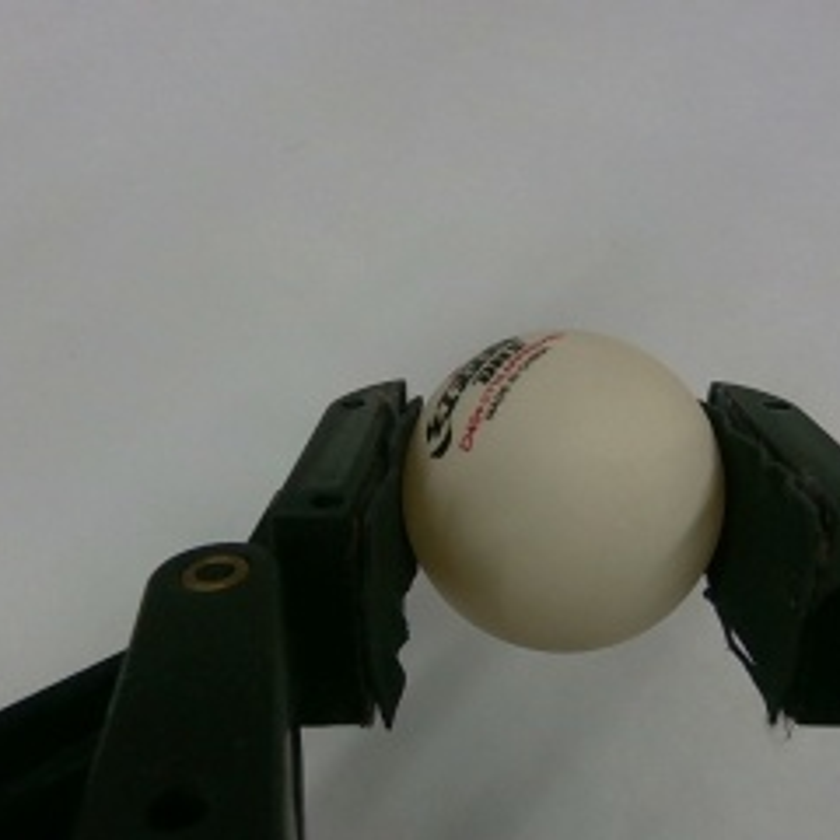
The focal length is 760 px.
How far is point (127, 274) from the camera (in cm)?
21.9
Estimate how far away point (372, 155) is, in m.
0.233
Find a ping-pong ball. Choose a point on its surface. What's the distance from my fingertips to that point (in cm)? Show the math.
Where the fingertips would meet: at (551, 470), depth ≈ 11.4 cm
Ping-pong ball: at (561, 460), depth ≈ 7.4 cm
Forward = object depth − fingertip depth = 7.4 − 11.4 = -4.0 cm
Right of the fingertips ≈ -0.2 cm
Down from the fingertips ≈ -0.4 cm
Straight-line distance = √(forward² + right² + down²) = √((-4.0)² + (-0.2)² + (-0.4)²) = 4.0 cm
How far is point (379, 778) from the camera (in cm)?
16.3
